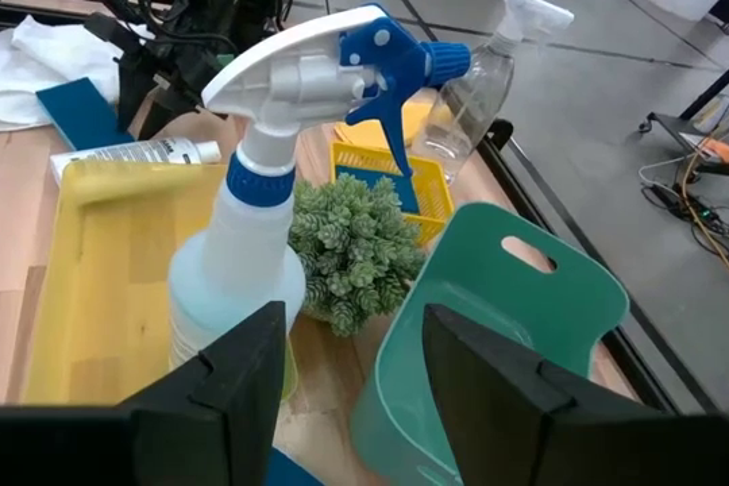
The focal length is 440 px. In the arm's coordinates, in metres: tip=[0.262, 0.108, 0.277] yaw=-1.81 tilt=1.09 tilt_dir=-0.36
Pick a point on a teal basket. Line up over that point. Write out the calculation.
Teal basket: pixel (555, 309)
Going straight down, the gripper lands: below the picture
Error right in the picture: about 0.308 m
Error up in the picture: about 0.202 m
Picture right, in the arm's axes = (cos(yaw), sin(yaw)) = (cos(-1.81), sin(-1.81)) = (-0.237, -0.972)
Picture up, in the arm's axes = (-sin(yaw), cos(yaw)) = (0.972, -0.237)
Move = error right * picture right + error up * picture up = 0.308 * (-0.237, -0.972) + 0.202 * (0.972, -0.237) = (0.123, -0.347) m
New position = tip + move = (0.262, 0.108) + (0.123, -0.347) = (0.385, -0.239) m
Distance to move = sqrt(0.123^2 + (-0.347)^2) = 0.368 m
Lined up to begin with (within 0.02 m)? 0.368 >= 0.02, so no
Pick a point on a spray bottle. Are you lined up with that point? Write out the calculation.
Spray bottle: pixel (343, 66)
Going straight down, the gripper lands: below the picture
Error right in the picture: about -0.003 m
Error up in the picture: about 0.109 m
Picture right, in the arm's axes = (cos(yaw), sin(yaw)) = (cos(-1.81), sin(-1.81)) = (-0.237, -0.972)
Picture up, in the arm's axes = (-sin(yaw), cos(yaw)) = (0.972, -0.237)
Move = error right * picture right + error up * picture up = -0.003 * (-0.237, -0.972) + 0.109 * (0.972, -0.237) = (0.107, -0.023) m
New position = tip + move = (0.262, 0.108) + (0.107, -0.023) = (0.369, 0.085) m
Distance to move = sqrt(0.107^2 + (-0.023)^2) = 0.109 m
Lined up (within 0.02 m)? 0.109 >= 0.02, so no
